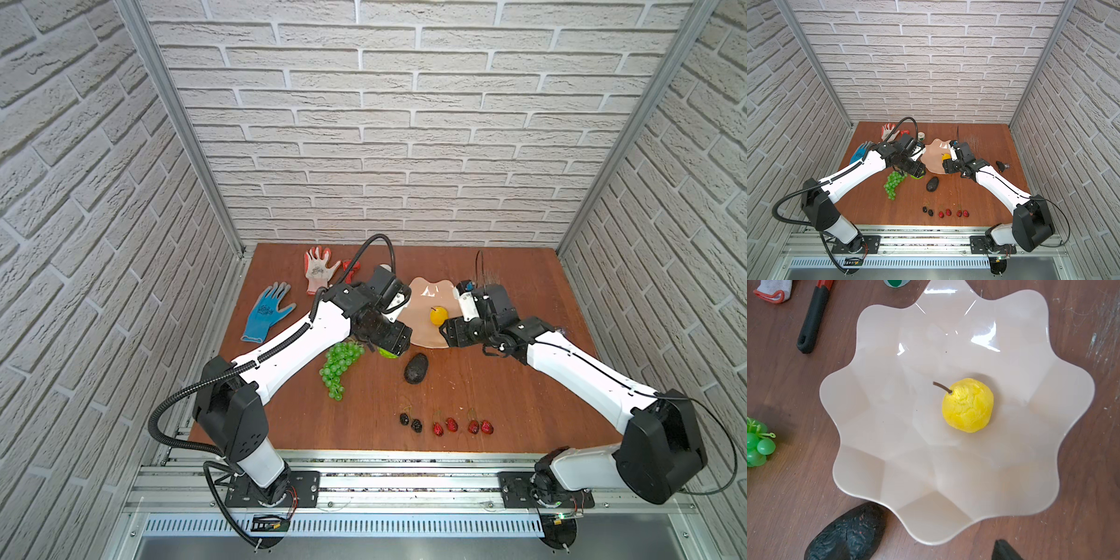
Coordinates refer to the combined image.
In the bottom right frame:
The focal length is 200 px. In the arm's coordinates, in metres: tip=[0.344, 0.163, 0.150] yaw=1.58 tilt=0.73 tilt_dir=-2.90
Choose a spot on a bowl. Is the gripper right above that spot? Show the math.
Bowl: pixel (956, 494)
Where the gripper would land: (939, 523)
Error right in the picture ≈ 0.014 m
Error up in the picture ≈ 0.023 m
Picture right, in the arm's axes = (cos(yaw), sin(yaw)) = (cos(1.58), sin(1.58)) = (-0.009, 1.000)
Picture up, in the arm's axes = (-sin(yaw), cos(yaw)) = (-1.000, -0.009)
Move = error right · picture right + error up · picture up = 0.014 · (-0.009, 1.000) + 0.023 · (-1.000, -0.009) = (-0.023, 0.014) m
Target = tip + move = (0.344, 0.163) + (-0.023, 0.014) = (0.321, 0.177) m
Distance to move = √((-0.023)² + 0.014²) = 0.027 m
Lined up (within 0.02 m)? 0.027 ≥ 0.02, so no
